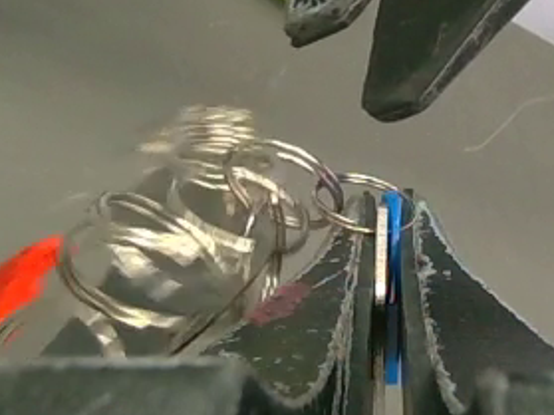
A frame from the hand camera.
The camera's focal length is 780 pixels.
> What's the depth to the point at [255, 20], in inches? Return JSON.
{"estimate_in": 25.5}
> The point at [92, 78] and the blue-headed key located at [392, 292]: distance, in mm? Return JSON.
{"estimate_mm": 460}
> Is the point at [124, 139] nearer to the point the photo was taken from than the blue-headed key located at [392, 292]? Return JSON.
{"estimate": false}
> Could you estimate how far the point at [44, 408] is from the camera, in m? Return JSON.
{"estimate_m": 0.036}
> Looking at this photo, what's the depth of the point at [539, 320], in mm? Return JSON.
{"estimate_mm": 682}
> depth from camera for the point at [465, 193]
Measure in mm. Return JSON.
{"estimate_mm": 704}
